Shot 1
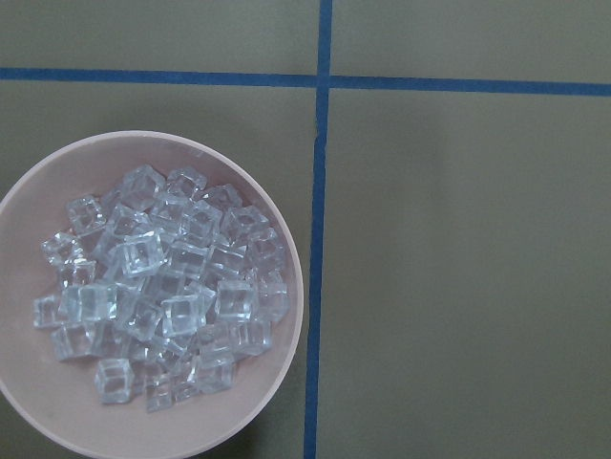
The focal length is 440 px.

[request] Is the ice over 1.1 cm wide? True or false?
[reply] True.
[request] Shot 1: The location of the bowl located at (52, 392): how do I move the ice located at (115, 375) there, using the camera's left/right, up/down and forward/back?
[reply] Left 3 cm, down 0 cm, back 2 cm.
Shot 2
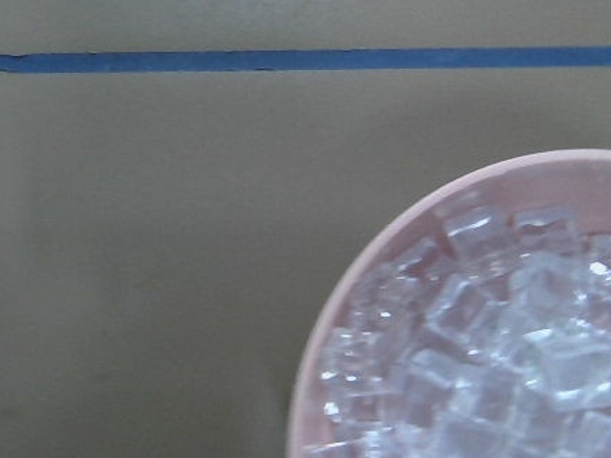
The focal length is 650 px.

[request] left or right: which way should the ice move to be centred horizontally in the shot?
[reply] Left.
